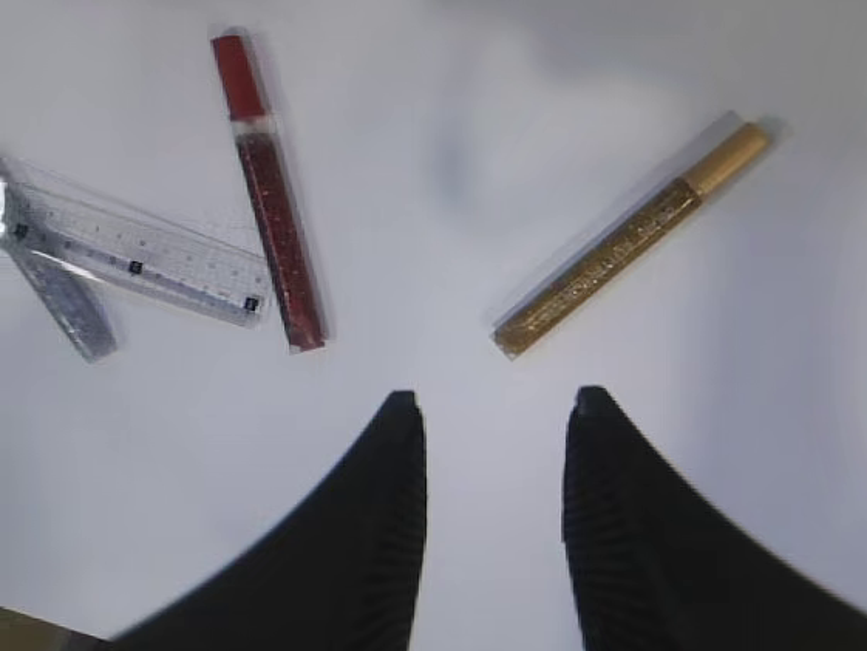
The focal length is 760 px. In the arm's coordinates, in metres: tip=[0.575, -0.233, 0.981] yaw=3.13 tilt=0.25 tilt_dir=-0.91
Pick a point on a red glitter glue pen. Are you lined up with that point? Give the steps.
Red glitter glue pen: at (255, 135)
Where the gripper would land: (557, 210)
Error right in the image ≈ -0.123 m
Error up in the image ≈ 0.029 m
Image right, in the arm's axes = (cos(yaw), sin(yaw)) = (cos(3.13), sin(3.13)) = (-1.000, 0.012)
Image up, in the arm's axes = (-sin(yaw), cos(yaw)) = (-0.012, -1.000)
Move = error right × image right + error up × image up = -0.123 × (-1.000, 0.012) + 0.029 × (-0.012, -1.000) = (0.123, -0.030) m
Target = tip + move = (0.575, -0.233) + (0.123, -0.030) = (0.698, -0.263) m
Distance to move = √(0.123² + (-0.030)²) = 0.127 m
Lined up (within 0.02 m)? 0.127 ≥ 0.02, so no
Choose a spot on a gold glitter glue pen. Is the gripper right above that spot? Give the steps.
Gold glitter glue pen: at (691, 189)
Where the gripper would land: (557, 210)
Error right in the image ≈ 0.051 m
Error up in the image ≈ 0.010 m
Image right, in the arm's axes = (cos(yaw), sin(yaw)) = (cos(3.13), sin(3.13)) = (-1.000, 0.012)
Image up, in the arm's axes = (-sin(yaw), cos(yaw)) = (-0.012, -1.000)
Move = error right × image right + error up × image up = 0.051 × (-1.000, 0.012) + 0.010 × (-0.012, -1.000) = (-0.051, -0.009) m
Target = tip + move = (0.575, -0.233) + (-0.051, -0.009) = (0.524, -0.242) m
Distance to move = √((-0.051)² + (-0.009)²) = 0.052 m
Lined up (within 0.02 m)? 0.052 ≥ 0.02, so no
